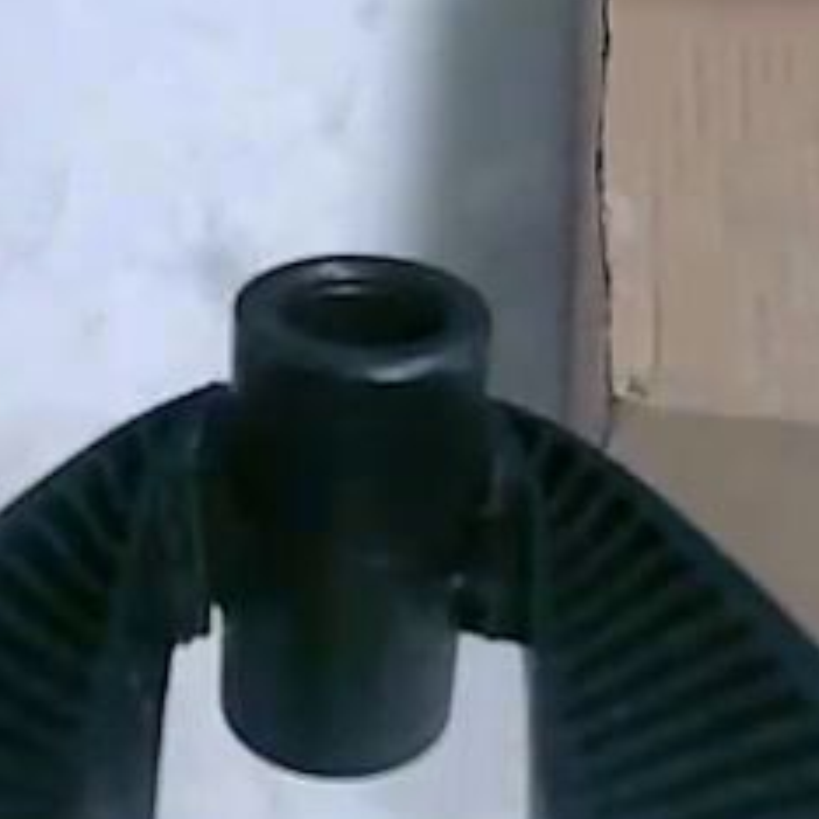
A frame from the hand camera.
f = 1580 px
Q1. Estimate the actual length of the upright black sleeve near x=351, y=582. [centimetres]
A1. 4.1 centimeters

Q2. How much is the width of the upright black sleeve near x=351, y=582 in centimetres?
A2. 2.5 centimeters

